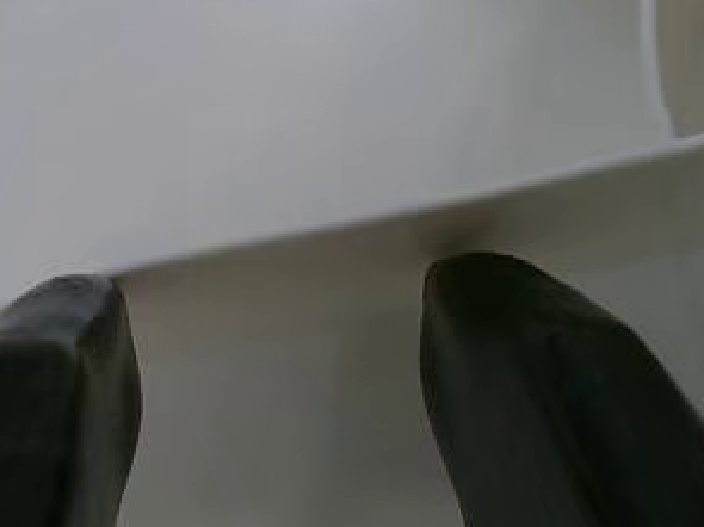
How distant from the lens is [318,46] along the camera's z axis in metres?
0.132

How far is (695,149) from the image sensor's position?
8.2 centimetres

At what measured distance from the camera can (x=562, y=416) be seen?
71mm

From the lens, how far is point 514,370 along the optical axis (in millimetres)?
77

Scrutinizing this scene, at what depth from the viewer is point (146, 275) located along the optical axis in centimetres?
9.4

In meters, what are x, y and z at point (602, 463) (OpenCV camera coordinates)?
(0.016, 0.013, 0.067)

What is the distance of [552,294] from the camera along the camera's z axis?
8.4cm

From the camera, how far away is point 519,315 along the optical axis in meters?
0.081

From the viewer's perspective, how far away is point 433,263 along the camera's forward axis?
91 millimetres

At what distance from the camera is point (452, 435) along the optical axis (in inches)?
3.63

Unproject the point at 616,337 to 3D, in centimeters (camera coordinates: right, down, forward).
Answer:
(1.9, 0.5, 7.6)

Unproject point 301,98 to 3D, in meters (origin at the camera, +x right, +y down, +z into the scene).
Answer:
(-0.007, -0.022, 0.131)
